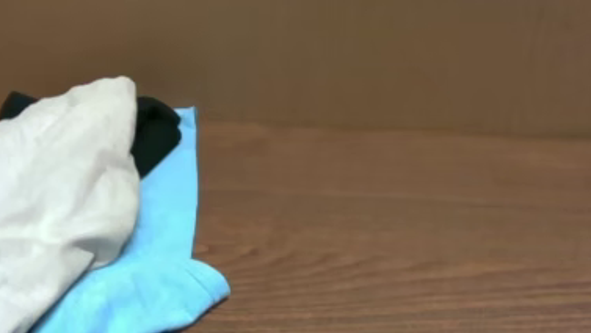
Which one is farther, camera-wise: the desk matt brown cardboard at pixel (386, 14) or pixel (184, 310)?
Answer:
desk matt brown cardboard at pixel (386, 14)
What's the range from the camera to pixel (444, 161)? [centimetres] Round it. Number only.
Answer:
55
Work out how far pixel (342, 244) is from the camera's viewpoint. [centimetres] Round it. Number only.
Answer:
41
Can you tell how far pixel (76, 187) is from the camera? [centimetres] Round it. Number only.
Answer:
36
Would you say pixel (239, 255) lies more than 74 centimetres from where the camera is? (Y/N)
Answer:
N
